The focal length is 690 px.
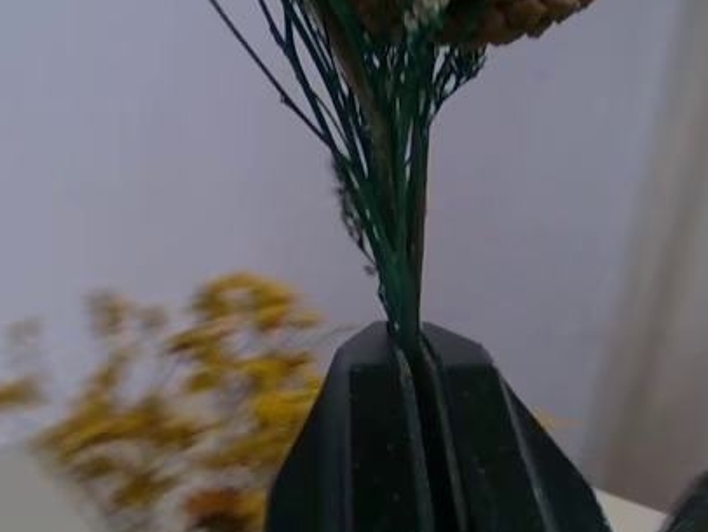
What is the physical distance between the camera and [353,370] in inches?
3.12

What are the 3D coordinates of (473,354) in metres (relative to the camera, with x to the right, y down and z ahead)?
(0.014, 0.011, 0.081)

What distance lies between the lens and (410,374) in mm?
79

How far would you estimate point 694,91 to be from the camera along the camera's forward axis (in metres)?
1.164

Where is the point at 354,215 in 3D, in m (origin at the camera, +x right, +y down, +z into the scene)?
(0.000, -0.007, 0.104)

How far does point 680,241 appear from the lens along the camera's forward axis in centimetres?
122.1

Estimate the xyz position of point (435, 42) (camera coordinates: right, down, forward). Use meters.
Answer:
(0.010, -0.029, 0.090)

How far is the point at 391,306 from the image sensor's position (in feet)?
0.303

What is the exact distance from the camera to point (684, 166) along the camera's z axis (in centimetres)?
119.6

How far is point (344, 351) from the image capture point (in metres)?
0.085

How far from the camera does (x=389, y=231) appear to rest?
0.091m

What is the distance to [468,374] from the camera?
77 millimetres
